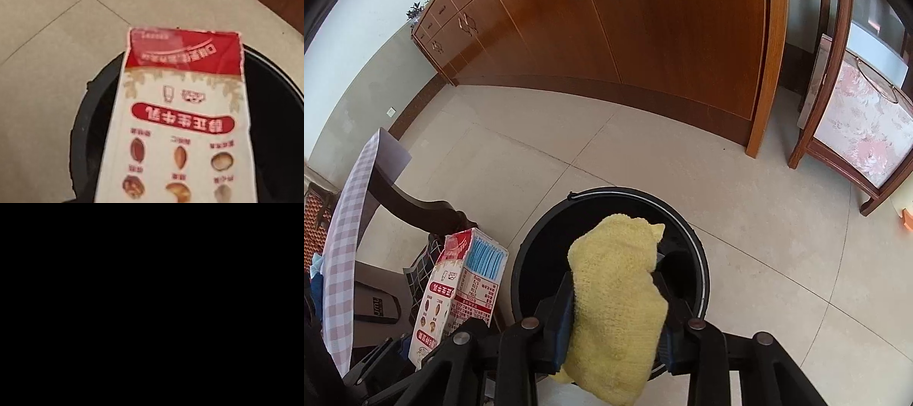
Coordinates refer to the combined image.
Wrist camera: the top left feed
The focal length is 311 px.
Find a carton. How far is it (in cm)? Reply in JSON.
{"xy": [176, 171], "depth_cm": 9.4}
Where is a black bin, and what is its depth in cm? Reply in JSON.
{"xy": [288, 105], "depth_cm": 31.6}
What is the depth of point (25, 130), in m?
0.470
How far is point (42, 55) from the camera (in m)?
0.533
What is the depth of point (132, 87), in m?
0.114
